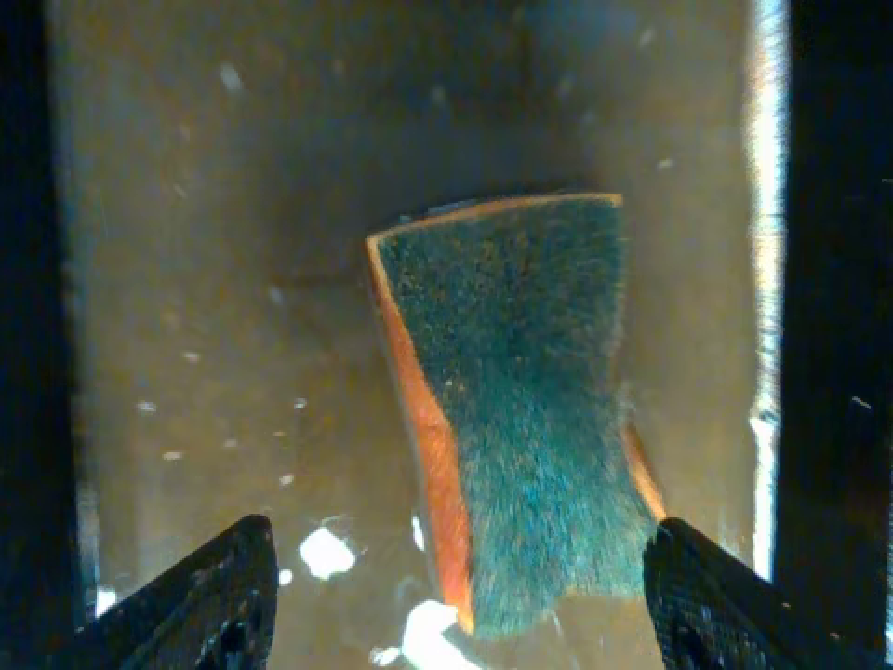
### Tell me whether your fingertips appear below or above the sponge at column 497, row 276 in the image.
below

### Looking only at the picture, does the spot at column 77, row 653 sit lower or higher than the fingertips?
lower

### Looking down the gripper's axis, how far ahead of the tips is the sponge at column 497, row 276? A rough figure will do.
around 4 cm

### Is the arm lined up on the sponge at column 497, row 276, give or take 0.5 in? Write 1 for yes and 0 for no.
0

